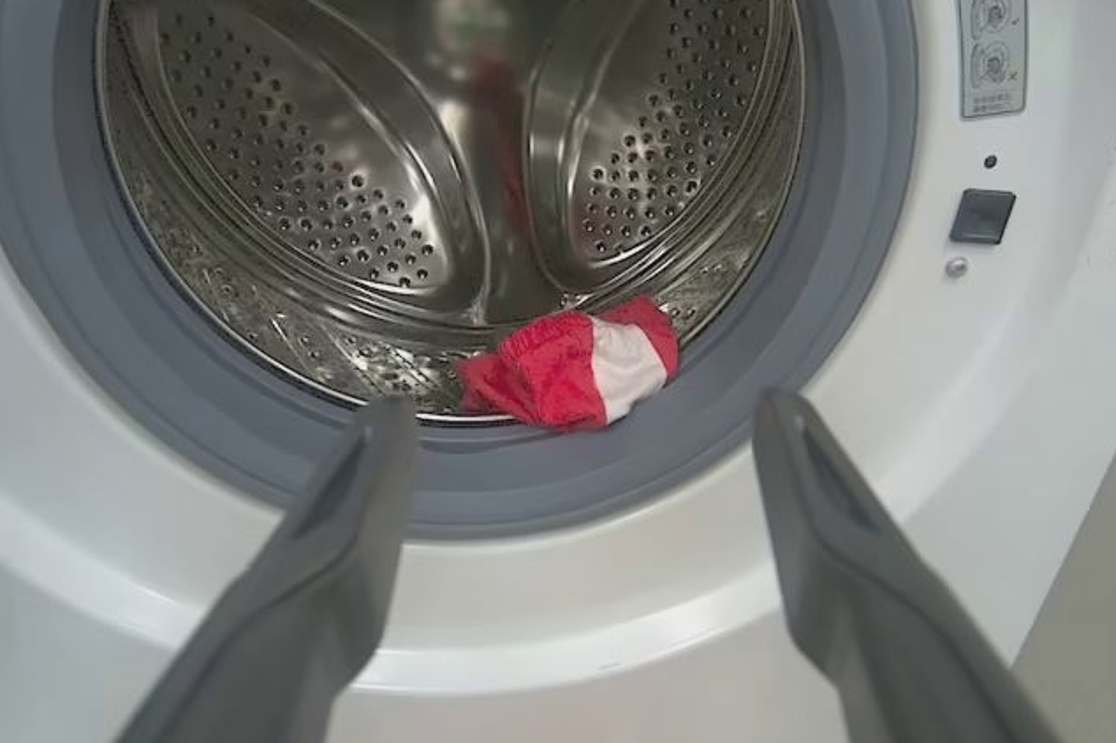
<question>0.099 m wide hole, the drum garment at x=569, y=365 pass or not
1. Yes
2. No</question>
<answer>1</answer>
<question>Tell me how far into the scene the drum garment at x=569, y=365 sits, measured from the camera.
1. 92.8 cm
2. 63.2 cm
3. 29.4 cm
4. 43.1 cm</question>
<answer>4</answer>
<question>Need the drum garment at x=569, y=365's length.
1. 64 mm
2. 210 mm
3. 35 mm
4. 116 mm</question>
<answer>4</answer>
